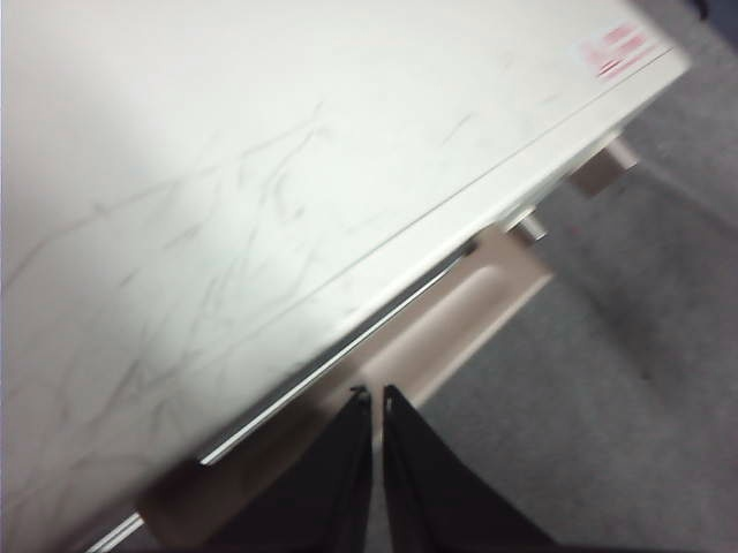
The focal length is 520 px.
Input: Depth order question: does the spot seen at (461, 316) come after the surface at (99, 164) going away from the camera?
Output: yes
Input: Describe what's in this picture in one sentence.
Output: A tilted close-up of a white surface with dark scuffs and a red-and-white label near its corner, with beige parts beneath its edge, a grey floor below and dark gripper fingers at the bottom of the frame.
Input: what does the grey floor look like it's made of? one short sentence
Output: It looks like carpet.
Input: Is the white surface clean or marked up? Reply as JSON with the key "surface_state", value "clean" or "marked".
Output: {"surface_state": "marked"}
